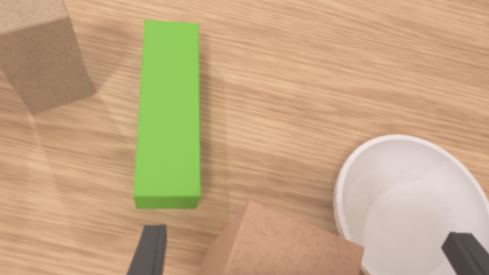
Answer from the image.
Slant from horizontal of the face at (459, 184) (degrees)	68
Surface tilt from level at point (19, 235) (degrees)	0
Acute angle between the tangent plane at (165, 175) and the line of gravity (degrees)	90
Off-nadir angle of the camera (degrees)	26
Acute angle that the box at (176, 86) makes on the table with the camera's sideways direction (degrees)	87
